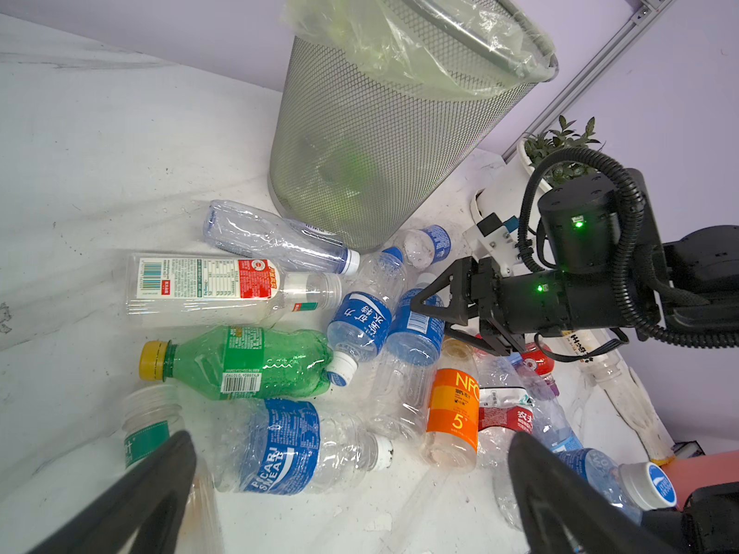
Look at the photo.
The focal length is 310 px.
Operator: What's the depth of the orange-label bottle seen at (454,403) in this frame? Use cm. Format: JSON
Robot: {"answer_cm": 32.0}
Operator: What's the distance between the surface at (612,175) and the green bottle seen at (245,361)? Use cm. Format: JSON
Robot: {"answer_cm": 31.5}
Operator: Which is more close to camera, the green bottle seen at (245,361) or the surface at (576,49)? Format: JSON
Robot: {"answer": "green bottle seen at (245,361)"}
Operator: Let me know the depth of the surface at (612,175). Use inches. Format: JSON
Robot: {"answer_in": 9.3}
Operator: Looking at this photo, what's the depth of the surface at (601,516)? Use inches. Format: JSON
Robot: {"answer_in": 2.6}
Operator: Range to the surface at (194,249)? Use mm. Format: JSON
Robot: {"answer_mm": 348}
